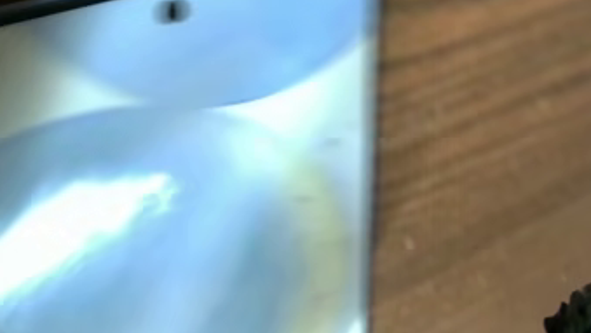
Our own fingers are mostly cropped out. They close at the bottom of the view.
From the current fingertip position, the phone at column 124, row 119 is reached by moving 1.8cm to the left, 3.6cm up and 0.2cm forward.
